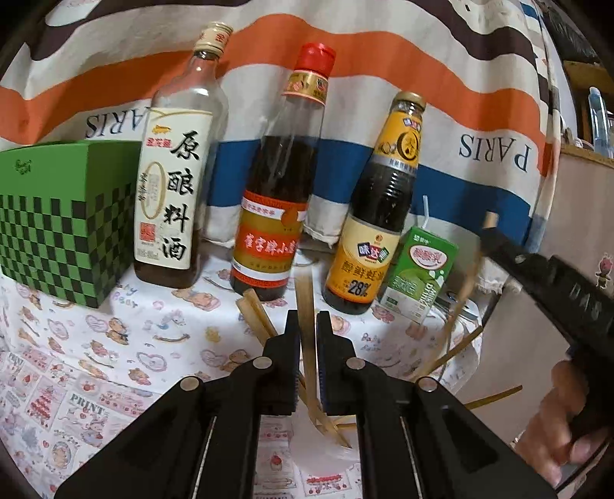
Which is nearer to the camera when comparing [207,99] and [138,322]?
[207,99]

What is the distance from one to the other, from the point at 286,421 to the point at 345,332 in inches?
5.62

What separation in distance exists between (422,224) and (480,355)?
0.267 m

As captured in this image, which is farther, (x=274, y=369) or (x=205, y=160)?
(x=205, y=160)

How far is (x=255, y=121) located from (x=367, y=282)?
0.191 m

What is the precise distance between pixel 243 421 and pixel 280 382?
0.023 meters

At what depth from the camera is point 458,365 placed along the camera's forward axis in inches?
13.48

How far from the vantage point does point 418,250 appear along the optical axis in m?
0.255

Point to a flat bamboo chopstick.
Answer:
(306, 307)

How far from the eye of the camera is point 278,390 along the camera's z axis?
69 millimetres

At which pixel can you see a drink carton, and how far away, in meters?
[420,276], 0.258 meters

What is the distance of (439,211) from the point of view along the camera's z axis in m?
0.279

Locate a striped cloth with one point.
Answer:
[345,46]

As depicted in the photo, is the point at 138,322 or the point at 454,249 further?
the point at 454,249

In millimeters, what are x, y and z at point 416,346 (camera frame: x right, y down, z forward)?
(153, 125, 282)

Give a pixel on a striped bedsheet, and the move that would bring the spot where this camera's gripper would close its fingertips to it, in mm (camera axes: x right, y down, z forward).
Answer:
(383, 96), offset (79, -195, 57)

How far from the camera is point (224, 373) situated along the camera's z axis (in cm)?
22.0

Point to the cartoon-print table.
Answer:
(114, 345)

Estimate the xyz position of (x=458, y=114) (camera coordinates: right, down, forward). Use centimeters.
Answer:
(20.2, -18.7, 21.9)

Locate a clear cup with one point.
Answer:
(326,456)

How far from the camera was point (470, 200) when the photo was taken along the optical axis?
25.1 cm

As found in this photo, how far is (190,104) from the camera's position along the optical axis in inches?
5.57

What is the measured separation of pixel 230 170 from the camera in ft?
0.663
